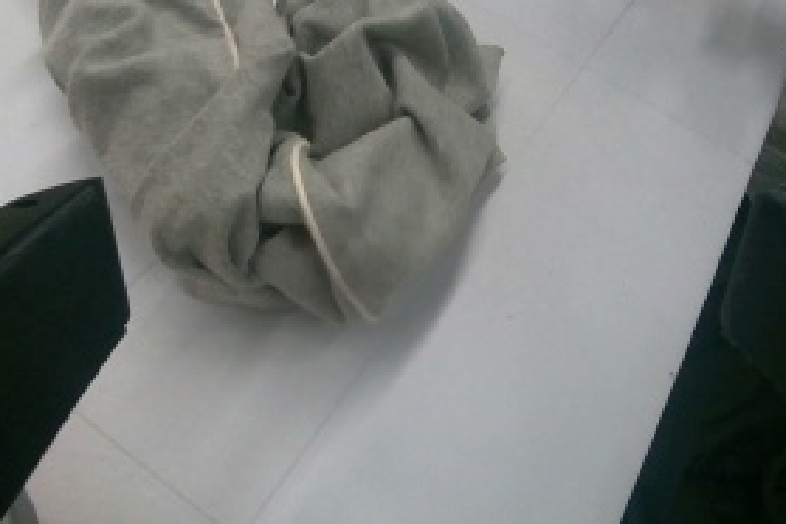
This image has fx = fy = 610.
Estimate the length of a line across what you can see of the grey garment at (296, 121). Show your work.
Actual size ≈ 15.3 cm
Edge pixels: (77, 121), (480, 121)
Size in the image = 480 − 77 = 403 px
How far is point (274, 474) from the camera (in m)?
0.208
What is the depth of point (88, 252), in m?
0.079
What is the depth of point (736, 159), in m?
0.333
